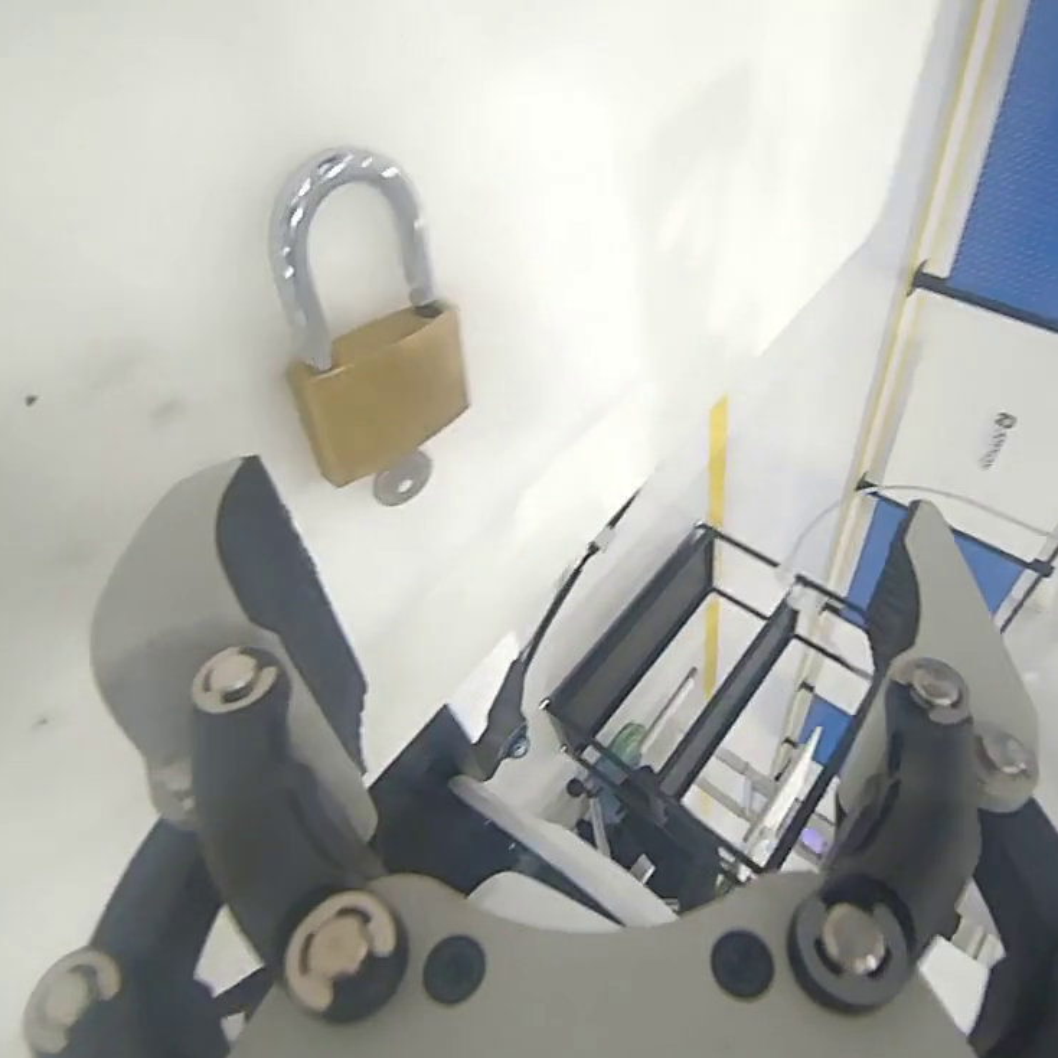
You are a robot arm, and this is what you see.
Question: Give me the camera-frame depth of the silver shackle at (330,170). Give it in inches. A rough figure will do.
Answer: ~6 inches.

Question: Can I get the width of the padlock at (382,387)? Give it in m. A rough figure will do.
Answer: ~0.04 meters.

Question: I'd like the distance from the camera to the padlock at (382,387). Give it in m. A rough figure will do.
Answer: ~0.17 meters.

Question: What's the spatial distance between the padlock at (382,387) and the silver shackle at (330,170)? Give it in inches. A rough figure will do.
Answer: ~2 inches.

